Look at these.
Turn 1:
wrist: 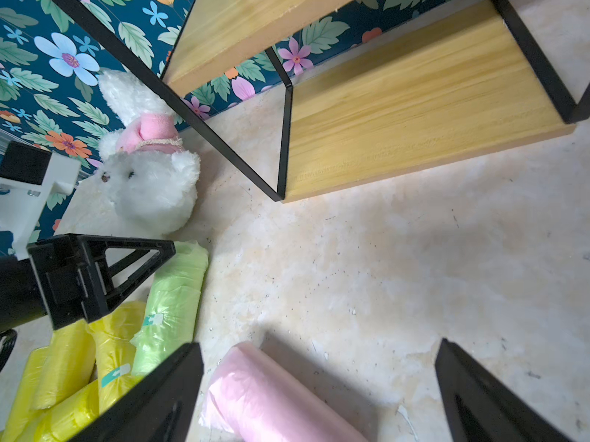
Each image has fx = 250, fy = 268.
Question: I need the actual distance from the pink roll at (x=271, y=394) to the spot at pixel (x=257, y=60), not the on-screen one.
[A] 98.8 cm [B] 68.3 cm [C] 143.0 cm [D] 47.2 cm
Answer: D

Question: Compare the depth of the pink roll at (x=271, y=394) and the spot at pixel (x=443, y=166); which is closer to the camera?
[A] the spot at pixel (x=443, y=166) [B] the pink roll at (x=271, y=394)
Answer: B

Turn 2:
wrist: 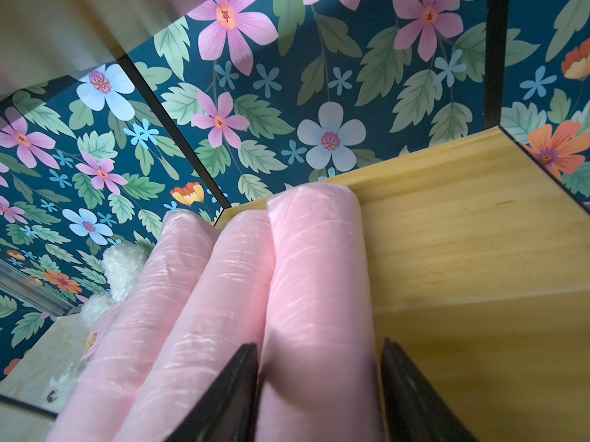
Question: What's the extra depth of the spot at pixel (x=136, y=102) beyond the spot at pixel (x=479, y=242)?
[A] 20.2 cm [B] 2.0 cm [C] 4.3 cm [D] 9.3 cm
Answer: A

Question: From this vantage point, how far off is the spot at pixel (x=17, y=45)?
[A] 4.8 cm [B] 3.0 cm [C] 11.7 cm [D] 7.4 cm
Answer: C

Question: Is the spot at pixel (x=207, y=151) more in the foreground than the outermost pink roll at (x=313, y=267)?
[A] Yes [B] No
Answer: B

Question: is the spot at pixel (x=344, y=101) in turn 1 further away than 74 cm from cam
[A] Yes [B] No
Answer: B

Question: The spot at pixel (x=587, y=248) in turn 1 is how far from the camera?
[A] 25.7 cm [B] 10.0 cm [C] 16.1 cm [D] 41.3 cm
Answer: C

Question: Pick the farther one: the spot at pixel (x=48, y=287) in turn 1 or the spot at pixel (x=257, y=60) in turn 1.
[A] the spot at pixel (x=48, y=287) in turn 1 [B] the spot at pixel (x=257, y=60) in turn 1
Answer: B

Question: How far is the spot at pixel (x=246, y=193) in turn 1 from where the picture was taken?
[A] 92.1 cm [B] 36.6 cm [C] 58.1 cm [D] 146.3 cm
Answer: B

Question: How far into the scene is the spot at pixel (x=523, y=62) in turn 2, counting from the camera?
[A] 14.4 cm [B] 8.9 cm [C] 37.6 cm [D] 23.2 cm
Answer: D

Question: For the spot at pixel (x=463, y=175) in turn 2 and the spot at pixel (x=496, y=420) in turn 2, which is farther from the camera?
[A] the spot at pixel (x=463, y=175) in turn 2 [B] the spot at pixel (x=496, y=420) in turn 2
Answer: A

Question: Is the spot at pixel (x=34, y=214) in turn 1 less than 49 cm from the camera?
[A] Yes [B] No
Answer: A

